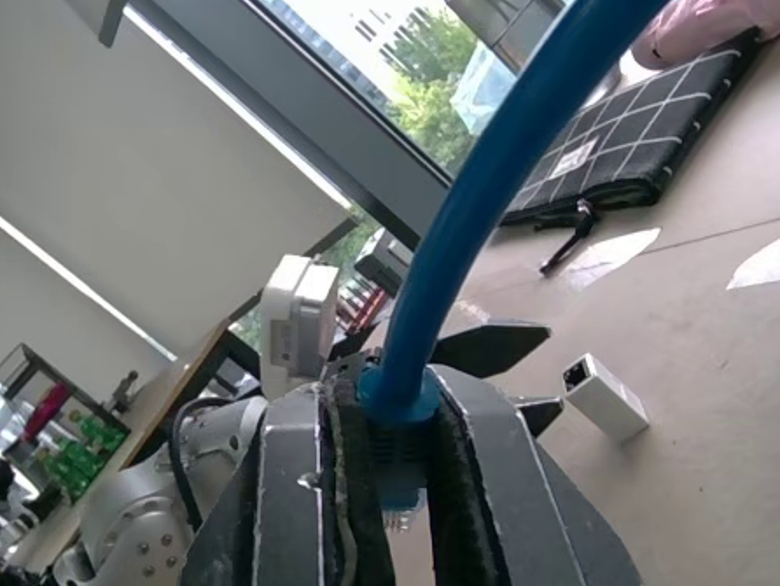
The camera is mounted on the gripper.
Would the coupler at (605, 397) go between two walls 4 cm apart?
Yes
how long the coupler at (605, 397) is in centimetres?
4.3 cm
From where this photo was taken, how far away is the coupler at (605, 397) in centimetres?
30.6 cm
